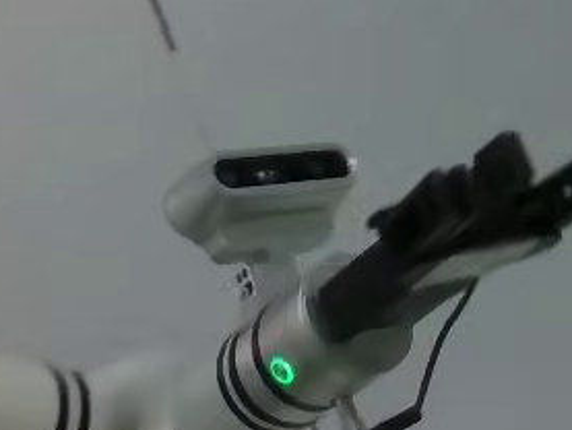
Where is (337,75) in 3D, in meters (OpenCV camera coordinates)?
(0.038, -0.103, 0.924)

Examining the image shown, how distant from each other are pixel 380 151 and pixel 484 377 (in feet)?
0.613

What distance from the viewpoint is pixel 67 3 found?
2.960ft

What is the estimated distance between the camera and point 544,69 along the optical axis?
3.080 feet

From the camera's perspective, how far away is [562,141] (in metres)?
0.942

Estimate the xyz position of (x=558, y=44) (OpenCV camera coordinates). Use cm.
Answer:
(20.8, -13.0, 93.9)

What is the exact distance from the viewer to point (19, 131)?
2.963 feet

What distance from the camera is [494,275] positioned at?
3.086ft

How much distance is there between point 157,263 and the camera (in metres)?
0.916

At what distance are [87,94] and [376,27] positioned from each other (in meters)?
0.216

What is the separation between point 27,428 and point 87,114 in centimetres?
35.4

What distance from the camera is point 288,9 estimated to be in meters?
0.918

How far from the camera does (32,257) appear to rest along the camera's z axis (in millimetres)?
907

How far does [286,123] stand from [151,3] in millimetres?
130

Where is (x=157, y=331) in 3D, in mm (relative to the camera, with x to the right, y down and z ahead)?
(-91, 83, 917)

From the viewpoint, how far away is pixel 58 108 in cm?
90.5
